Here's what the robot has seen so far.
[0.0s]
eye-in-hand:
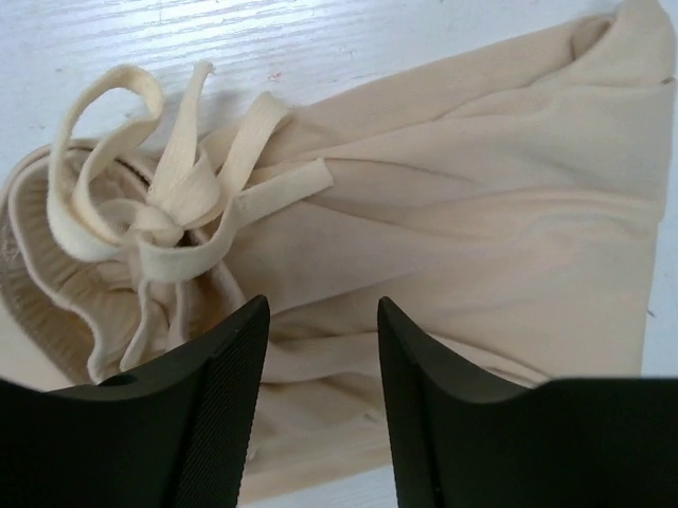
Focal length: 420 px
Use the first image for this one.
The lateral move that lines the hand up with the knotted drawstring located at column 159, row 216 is 2.4 inches left.
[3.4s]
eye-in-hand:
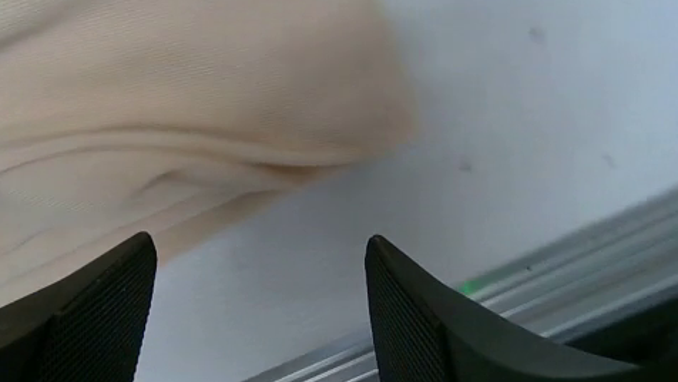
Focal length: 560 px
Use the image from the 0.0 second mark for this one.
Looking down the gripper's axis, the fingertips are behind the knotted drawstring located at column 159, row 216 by 1.1 inches.
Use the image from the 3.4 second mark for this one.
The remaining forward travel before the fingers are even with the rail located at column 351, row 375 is 0.4 inches.
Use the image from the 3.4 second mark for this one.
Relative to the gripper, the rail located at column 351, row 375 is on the right.
